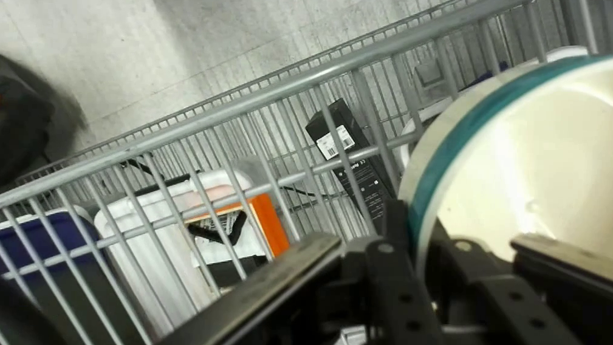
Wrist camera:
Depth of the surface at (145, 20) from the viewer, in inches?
It's roughly 37.7 in from the lens.
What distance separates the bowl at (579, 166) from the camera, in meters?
0.195 m or so.
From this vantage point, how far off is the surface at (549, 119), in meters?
0.186 m.
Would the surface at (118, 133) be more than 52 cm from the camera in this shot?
Yes.
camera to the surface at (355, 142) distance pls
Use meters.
Maybe 0.715 m.
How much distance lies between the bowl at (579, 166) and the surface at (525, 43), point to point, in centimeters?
My estimate is 67.6 cm.
